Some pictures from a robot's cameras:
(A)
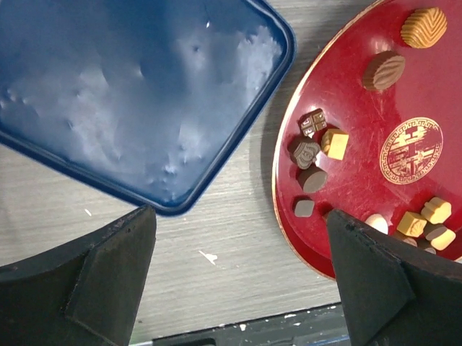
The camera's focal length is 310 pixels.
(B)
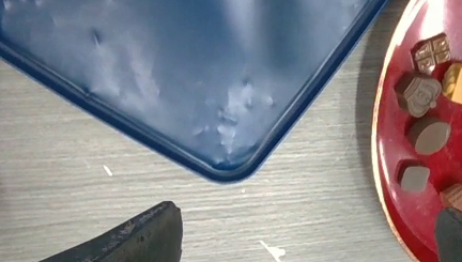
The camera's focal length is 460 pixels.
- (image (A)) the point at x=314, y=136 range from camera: 27 cm.
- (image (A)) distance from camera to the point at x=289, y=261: 34 cm.
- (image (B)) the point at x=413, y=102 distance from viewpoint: 27 cm.
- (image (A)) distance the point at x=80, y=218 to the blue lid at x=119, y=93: 12 cm.
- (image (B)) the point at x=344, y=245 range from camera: 32 cm.
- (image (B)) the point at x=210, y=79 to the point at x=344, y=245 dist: 15 cm.
